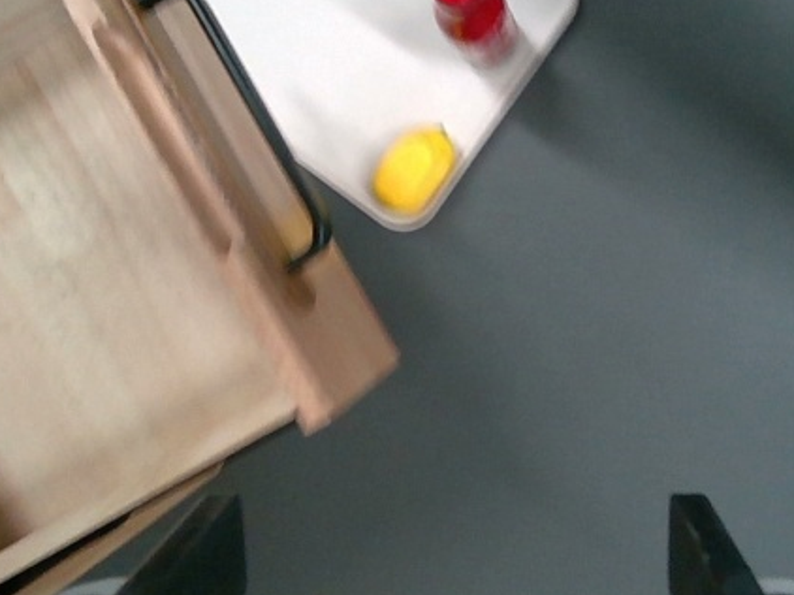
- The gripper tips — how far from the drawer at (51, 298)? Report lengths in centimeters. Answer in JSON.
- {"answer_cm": 35.8}
